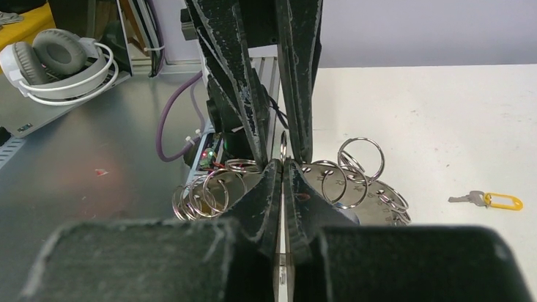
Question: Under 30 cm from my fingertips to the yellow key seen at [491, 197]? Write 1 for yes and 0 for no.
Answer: 0

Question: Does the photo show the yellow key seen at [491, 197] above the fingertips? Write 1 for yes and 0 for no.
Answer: 0

